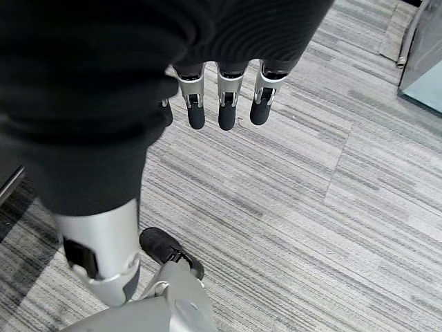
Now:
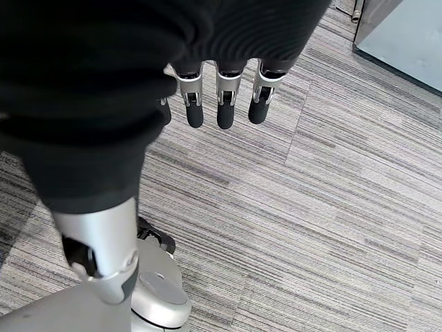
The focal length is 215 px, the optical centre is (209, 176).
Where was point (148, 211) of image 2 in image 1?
[182, 234]
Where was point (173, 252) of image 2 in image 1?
[201, 279]
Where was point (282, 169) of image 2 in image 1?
[319, 207]
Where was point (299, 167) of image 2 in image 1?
[338, 207]
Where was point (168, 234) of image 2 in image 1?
[198, 260]
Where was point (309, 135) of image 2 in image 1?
[350, 175]
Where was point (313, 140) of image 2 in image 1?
[355, 180]
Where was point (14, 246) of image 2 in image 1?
[56, 251]
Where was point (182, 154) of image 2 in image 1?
[219, 181]
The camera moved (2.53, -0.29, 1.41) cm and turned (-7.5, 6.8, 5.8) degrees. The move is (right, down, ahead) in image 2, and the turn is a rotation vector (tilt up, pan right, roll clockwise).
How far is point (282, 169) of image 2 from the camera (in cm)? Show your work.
Match in image 1: (319, 207)
Lens distortion: small
With the camera's turn undone = (319, 207) rotated by (7.5, -6.8, -5.8) degrees = (289, 168)
Shift in x = 289 - 282 = 7 px, too small to triangulate
Estimated depth ~ 59.1 cm
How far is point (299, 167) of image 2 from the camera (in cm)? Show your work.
Match in image 1: (338, 207)
Lens distortion: small
With the camera's turn undone = (338, 207) rotated by (7.5, -6.8, -5.8) degrees = (306, 167)
Shift in x = 306 - 299 = 7 px, too small to triangulate
Estimated depth ~ 59.9 cm
